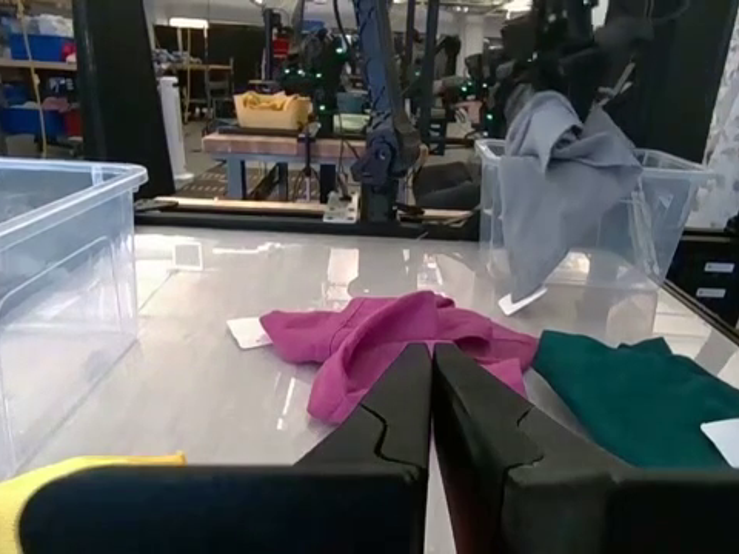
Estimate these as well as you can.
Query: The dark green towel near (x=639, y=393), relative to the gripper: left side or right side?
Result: right
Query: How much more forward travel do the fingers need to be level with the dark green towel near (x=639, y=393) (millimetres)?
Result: around 223mm
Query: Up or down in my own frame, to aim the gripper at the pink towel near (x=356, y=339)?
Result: down
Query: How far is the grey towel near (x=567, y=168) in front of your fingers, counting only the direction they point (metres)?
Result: around 0.385m
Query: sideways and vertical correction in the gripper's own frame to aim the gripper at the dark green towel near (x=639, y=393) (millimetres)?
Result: right by 176mm, down by 148mm
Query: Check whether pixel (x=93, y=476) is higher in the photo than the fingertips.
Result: no
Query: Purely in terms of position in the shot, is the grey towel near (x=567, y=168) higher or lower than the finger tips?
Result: higher
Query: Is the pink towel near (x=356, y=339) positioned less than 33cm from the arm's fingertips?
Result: yes
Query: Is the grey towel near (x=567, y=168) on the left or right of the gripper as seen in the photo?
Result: right
